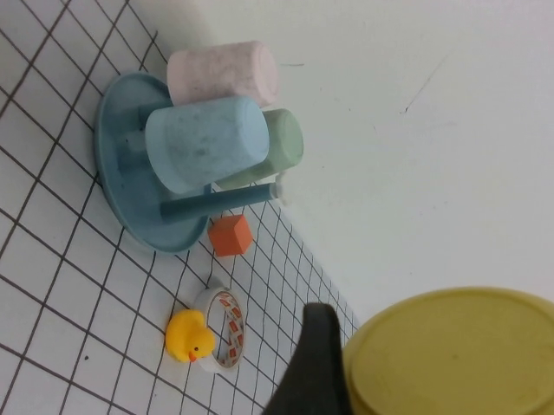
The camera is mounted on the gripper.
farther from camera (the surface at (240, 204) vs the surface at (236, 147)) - The surface at (240, 204)
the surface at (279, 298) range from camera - 0.714 m
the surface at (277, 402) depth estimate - 0.078 m
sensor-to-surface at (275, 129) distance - 0.469 m
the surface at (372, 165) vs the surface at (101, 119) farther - The surface at (372, 165)
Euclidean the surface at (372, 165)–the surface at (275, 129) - 0.272 m
